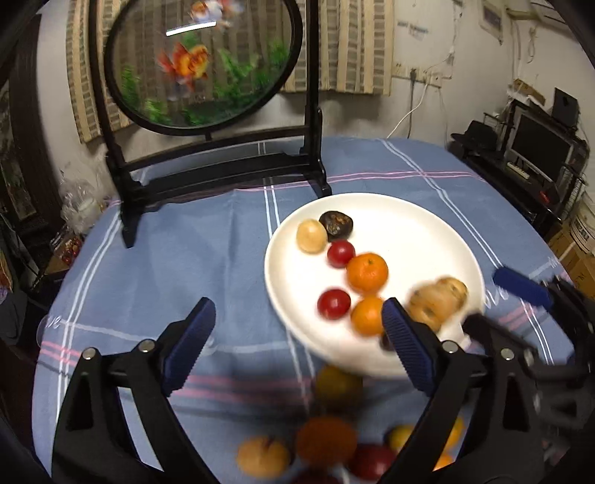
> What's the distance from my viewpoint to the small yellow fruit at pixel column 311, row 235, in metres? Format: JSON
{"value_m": 0.259}
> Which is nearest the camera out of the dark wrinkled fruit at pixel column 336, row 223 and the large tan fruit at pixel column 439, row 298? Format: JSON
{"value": "large tan fruit"}
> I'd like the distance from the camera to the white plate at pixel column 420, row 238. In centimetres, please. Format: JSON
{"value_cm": 28.3}
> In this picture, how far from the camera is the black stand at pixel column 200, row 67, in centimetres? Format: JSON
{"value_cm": 23.6}
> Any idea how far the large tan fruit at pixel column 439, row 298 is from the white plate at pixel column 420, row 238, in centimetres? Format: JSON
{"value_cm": 15.0}
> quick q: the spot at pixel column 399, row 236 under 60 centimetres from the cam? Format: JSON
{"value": true}
